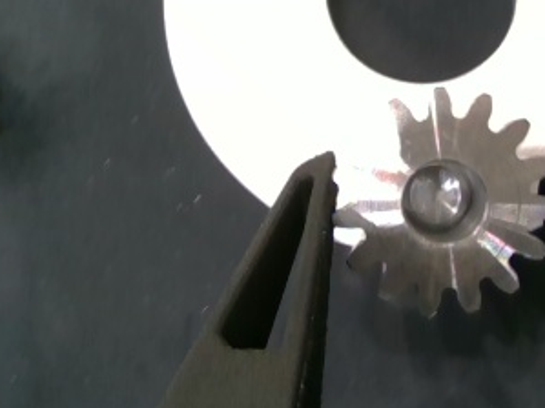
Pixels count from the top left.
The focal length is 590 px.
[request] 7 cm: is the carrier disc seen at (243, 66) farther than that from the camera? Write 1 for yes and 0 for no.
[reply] 1
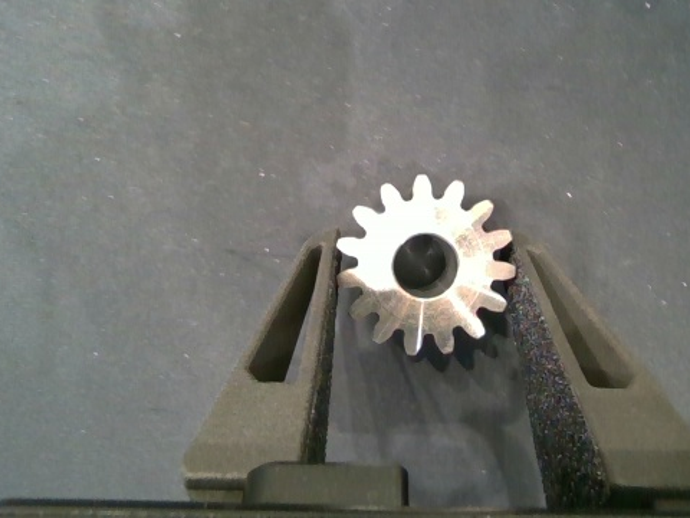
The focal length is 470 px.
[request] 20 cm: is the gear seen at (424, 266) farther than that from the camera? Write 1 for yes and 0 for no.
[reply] 0
